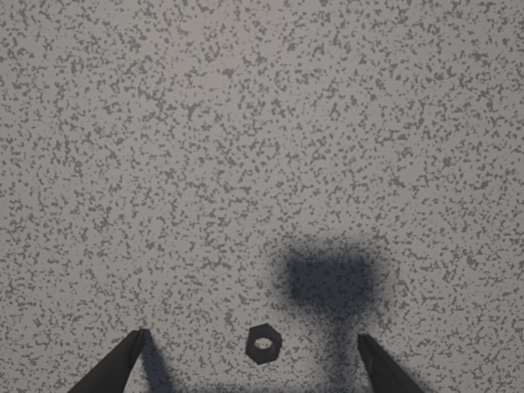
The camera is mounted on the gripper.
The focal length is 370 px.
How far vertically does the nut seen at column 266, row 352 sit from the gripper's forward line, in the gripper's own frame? 0.6 centimetres down in the tool frame.
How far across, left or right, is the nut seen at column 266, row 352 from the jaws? I'd say 0.6 centimetres right.
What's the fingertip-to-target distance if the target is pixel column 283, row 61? About 10.6 centimetres straight-line.
